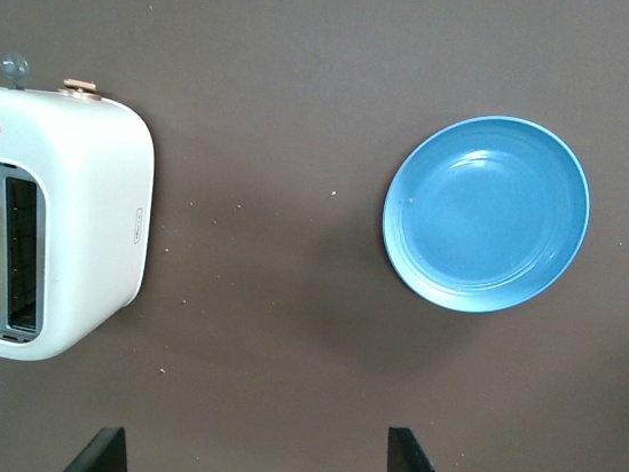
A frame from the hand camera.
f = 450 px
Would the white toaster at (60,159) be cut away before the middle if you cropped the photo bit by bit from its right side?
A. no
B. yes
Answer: A
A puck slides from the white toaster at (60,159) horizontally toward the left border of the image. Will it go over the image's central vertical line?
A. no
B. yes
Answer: A
